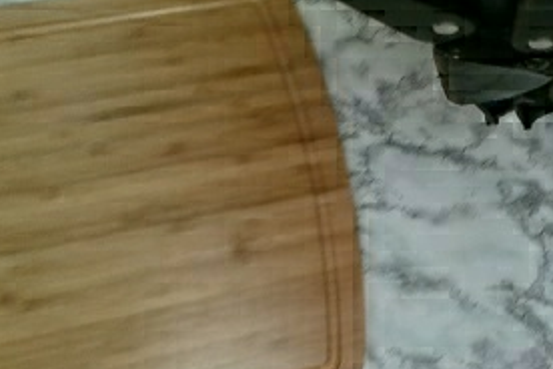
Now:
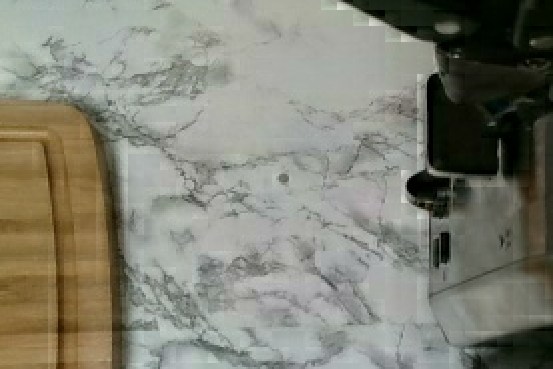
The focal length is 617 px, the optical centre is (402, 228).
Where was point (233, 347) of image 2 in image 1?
[414, 143]
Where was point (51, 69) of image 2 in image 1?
out of view
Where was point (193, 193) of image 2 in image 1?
[360, 36]
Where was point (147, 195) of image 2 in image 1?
[328, 41]
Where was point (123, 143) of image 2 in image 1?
[301, 4]
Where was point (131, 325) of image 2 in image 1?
[342, 137]
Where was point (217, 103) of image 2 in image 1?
out of view
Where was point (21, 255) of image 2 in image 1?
[262, 91]
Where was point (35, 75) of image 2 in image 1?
out of view
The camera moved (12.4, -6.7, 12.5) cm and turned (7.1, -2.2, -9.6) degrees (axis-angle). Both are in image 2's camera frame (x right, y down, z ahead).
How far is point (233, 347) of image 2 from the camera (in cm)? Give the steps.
In image 1: (414, 143)
Lens distortion: small
Without the rotation = (414, 143) rotated by (-7.1, 2.2, 9.6) degrees = (445, 225)
Disparity in x = 445 − 233 = 212 px
Pixels from centre = 445 − 402 = 43 px
Depth = (focal length × move right − pixels from centre × move ahead) / disparity = (617 × 12.4 − 43 × 12.5) / 212 = (7650.8 − 537.5) / 212 = 7113.3 / 212 = 33.6 cm
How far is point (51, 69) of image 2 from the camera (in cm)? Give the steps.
In image 1: out of view, so can't triangulate
Depth ≈ 35.0 cm
